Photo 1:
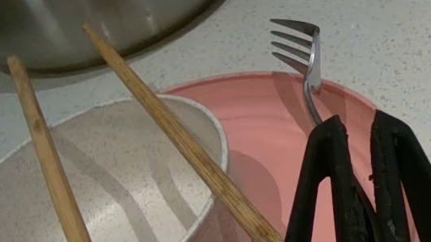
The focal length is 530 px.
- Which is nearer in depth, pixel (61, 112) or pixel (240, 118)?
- Pixel (240, 118)
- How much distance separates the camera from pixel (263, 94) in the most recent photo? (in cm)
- Around 28.5 centimeters
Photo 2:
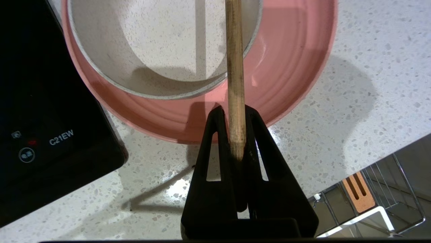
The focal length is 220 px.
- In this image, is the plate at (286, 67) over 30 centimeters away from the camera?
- No
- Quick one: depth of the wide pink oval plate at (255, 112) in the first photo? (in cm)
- Around 28.6 centimeters
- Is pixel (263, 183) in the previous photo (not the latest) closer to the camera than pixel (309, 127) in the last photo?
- No
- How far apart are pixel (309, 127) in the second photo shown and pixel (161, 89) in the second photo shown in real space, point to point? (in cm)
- Around 13.0 centimeters
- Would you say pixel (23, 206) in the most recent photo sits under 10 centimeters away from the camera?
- No
